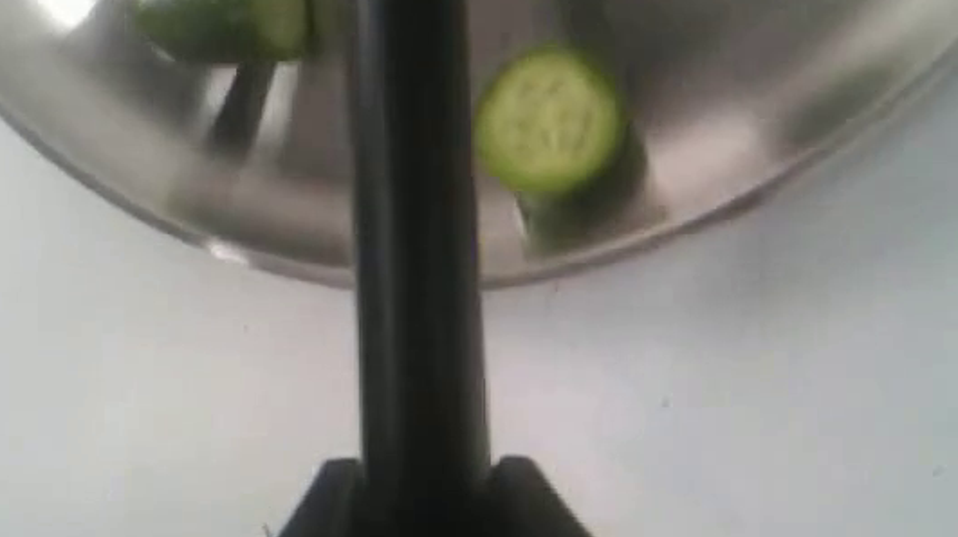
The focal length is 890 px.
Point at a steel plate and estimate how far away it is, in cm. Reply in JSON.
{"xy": [756, 35], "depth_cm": 15.8}
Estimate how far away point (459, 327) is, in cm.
10.0
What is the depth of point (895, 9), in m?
0.15
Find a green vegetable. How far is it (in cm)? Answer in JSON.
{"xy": [551, 116], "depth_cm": 15.7}
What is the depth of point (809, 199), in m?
0.17
